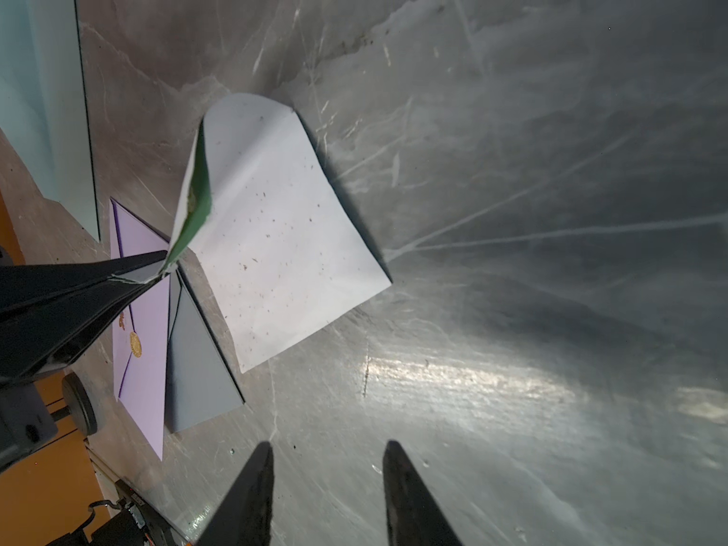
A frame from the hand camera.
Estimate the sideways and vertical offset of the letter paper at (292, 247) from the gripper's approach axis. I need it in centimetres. Left: 2.0 centimetres and up: 2.7 centimetres.
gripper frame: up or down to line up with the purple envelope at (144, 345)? Down.
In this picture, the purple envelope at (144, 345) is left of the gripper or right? Left.
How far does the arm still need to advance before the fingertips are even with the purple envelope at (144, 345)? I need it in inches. 6.9 inches.
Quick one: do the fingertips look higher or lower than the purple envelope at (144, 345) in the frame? Lower.
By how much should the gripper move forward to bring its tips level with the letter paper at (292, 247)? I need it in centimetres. 9.2 centimetres.
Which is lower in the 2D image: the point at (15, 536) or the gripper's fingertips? The point at (15, 536).
